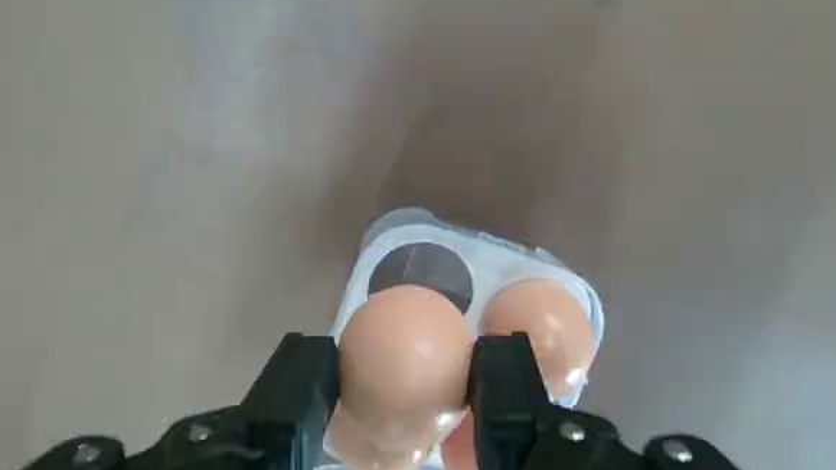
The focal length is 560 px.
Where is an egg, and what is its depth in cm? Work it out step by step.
Location: (539, 307)
Edges: (502, 290), (587, 368)
Size in pixels = sqrt((587 - 502)^2 + (368 - 290)^2) = 115 px
Physical size ≈ 4.1 cm
Depth = focal length * physical size / size in pixels = 560 * 4.1 / 115 = 20.0 cm
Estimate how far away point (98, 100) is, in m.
0.210
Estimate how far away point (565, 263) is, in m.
0.250
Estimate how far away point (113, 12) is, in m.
0.205
